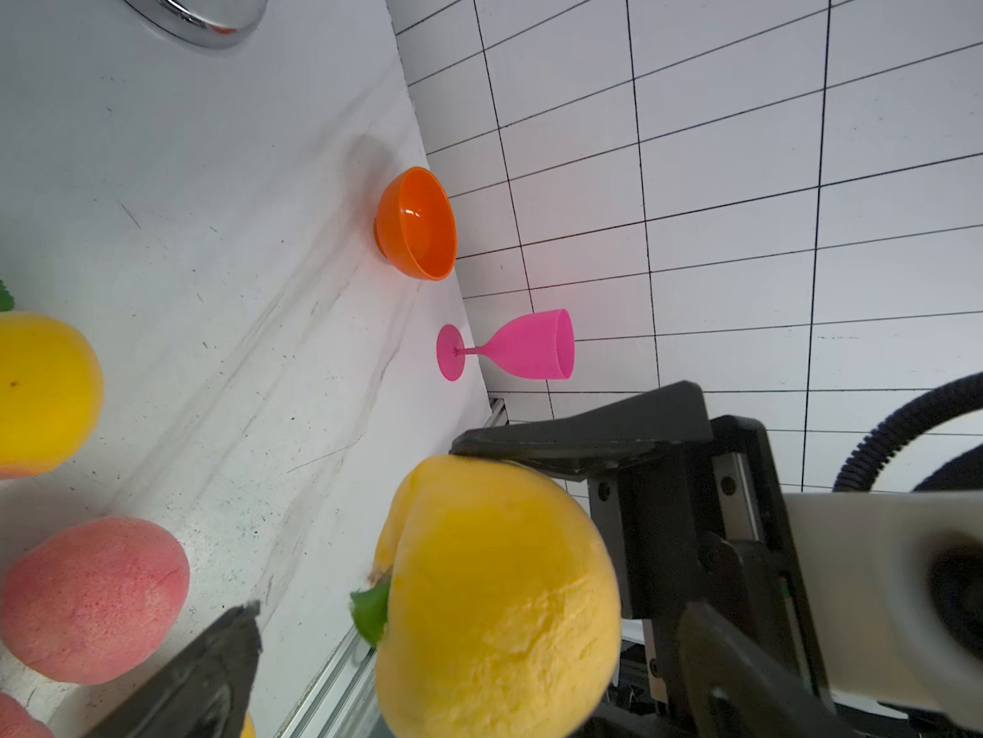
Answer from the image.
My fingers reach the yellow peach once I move 0.8 centimetres right, 0.4 centimetres up and 0.1 centimetres forward.
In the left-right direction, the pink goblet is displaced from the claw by 8.4 centimetres right.
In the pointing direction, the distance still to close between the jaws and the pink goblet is 40.6 centimetres.
